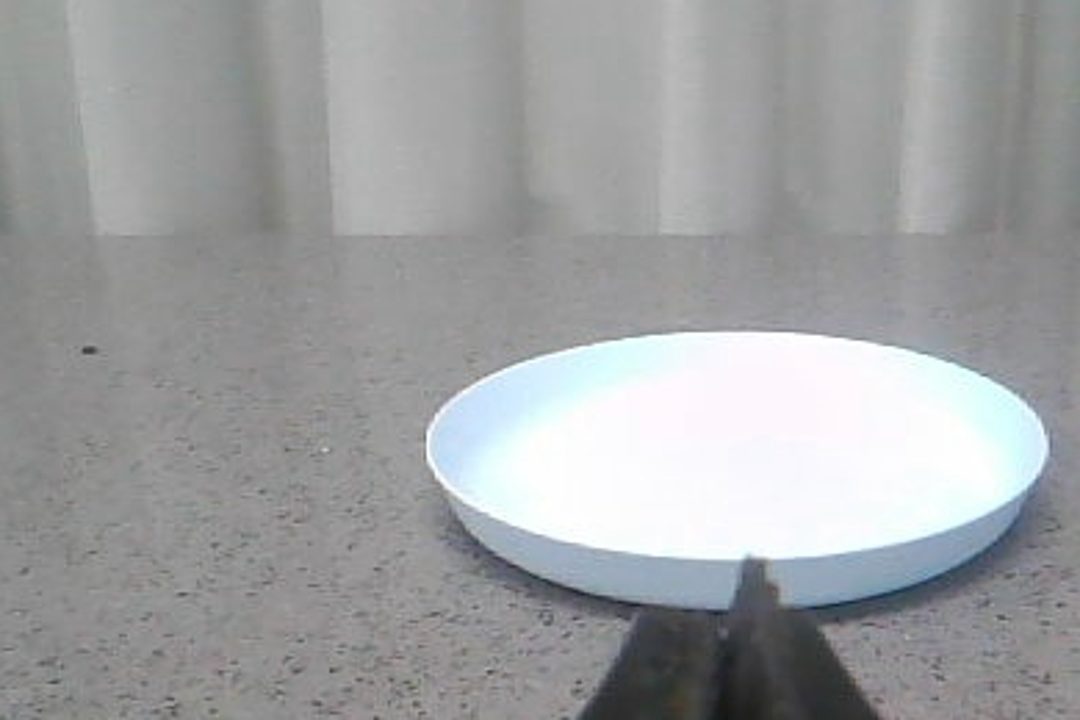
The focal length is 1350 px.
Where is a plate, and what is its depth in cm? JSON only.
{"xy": [627, 469], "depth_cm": 42.7}
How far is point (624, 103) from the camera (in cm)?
72.7
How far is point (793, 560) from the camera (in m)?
0.327
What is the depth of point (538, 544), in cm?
34.2
